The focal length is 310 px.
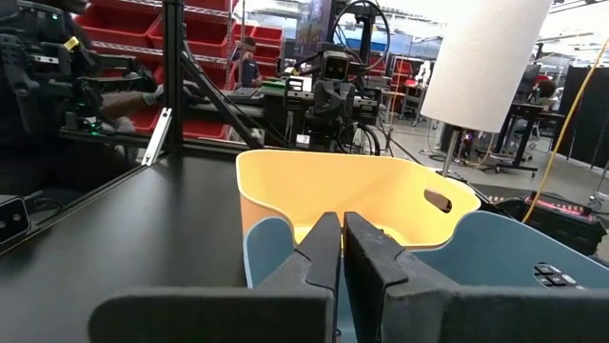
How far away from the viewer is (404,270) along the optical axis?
0.212ft

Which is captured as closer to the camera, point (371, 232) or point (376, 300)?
point (376, 300)

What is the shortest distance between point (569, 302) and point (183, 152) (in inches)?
30.59

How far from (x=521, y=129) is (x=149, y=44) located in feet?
13.91

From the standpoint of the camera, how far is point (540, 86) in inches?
142.79

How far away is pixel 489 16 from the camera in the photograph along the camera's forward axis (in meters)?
0.48

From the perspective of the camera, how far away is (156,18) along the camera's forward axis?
2170 millimetres

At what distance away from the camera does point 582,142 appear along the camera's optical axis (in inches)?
151.78

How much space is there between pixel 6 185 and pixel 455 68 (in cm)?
93.9

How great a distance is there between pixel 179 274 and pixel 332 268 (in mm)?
334

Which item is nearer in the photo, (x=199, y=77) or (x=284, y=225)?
(x=284, y=225)

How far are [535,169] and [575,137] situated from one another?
82.3 centimetres

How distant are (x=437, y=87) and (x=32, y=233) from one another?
64.7 centimetres

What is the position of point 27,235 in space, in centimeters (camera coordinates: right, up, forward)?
(-34.4, -7.7, 37.2)

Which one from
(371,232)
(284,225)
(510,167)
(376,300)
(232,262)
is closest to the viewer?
(376,300)

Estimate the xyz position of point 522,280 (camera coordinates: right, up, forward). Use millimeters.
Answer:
(208, -104, 295)

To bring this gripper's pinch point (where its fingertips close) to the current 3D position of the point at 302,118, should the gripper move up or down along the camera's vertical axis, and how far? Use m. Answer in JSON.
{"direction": "up", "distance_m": 0.145}

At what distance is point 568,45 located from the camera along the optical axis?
12.908ft

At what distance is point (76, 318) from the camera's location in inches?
10.84

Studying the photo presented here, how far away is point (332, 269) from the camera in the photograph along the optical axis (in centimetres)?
6.6

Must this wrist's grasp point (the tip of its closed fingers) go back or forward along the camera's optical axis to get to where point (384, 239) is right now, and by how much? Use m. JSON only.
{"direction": "back", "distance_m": 0.028}

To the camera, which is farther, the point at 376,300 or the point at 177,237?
the point at 177,237

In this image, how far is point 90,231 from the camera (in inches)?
15.69

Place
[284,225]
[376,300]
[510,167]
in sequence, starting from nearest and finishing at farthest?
[376,300] → [284,225] → [510,167]

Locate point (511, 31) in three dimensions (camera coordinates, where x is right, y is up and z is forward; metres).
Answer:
(0.323, 0.224, 0.484)

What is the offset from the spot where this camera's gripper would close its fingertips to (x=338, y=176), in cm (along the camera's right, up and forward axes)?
(3.4, 1.3, 35.0)

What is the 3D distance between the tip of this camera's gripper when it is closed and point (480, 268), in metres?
0.27
